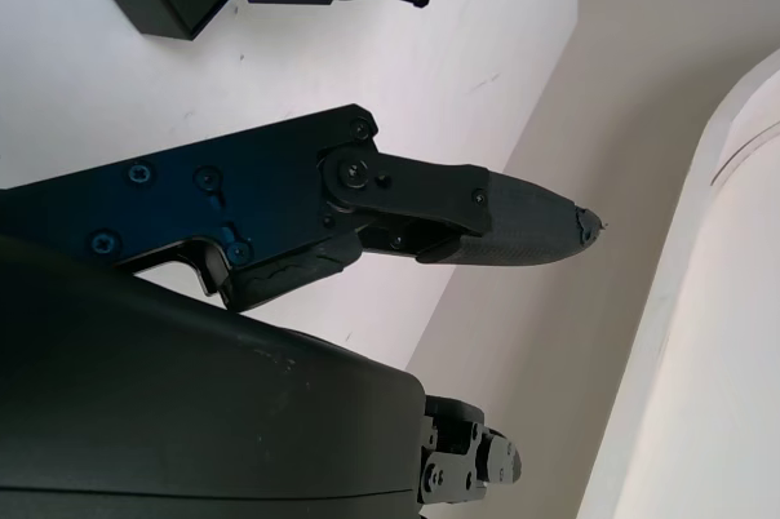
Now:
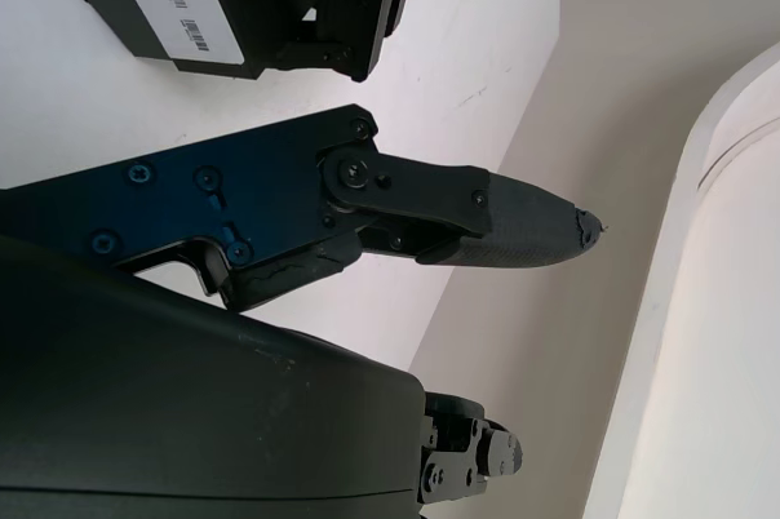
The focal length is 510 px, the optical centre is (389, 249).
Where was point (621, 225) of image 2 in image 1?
[632, 218]
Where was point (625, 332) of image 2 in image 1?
[632, 326]
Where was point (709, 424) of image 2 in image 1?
[713, 420]
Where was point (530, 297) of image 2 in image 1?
[537, 288]
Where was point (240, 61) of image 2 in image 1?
moved
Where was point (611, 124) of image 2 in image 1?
[626, 116]
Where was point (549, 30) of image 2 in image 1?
[566, 18]
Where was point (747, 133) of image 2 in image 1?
[765, 128]
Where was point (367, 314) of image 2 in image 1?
[372, 299]
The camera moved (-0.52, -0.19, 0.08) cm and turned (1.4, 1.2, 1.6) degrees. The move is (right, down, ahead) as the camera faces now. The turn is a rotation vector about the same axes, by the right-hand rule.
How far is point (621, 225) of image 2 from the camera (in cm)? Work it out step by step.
Match in image 1: (632, 218)
Lens distortion: small
Without the rotation = (632, 218) rotated by (-1.4, -1.2, -1.6) degrees = (618, 224)
Parallax in x = 618 - 621 = -3 px, too small to triangulate
Depth ≈ 86.9 cm
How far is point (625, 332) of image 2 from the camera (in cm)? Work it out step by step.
Match in image 1: (632, 326)
Lens distortion: small
Without the rotation = (632, 326) rotated by (-1.4, -1.2, -1.6) degrees = (622, 331)
Parallax in x = 622 - 625 = -3 px, too small to triangulate
Depth ≈ 80.2 cm
